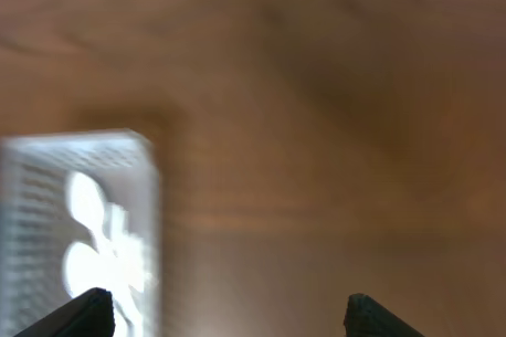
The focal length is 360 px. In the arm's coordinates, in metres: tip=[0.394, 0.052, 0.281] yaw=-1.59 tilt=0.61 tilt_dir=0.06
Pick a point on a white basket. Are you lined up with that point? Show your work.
White basket: at (108, 155)
Where the gripper would land if lowered vertically: (241, 270)
Gap right in the picture ≈ -0.129 m
Gap up in the picture ≈ 0.111 m
Picture right, in the arm's axes = (cos(yaw), sin(yaw)) = (cos(-1.59), sin(-1.59)) = (-0.019, -1.000)
Picture up, in the arm's axes = (-sin(yaw), cos(yaw)) = (1.000, -0.019)
Move = gap right × picture right + gap up × picture up = -0.129 × (-0.019, -1.000) + 0.111 × (1.000, -0.019) = (0.113, 0.127) m
New position = tip + move = (0.394, 0.052) + (0.113, 0.127) = (0.507, 0.179) m
Length of the move = √(0.113² + 0.127²) = 0.170 m
Lined up (within 0.02 m)? 0.170 ≥ 0.02, so no
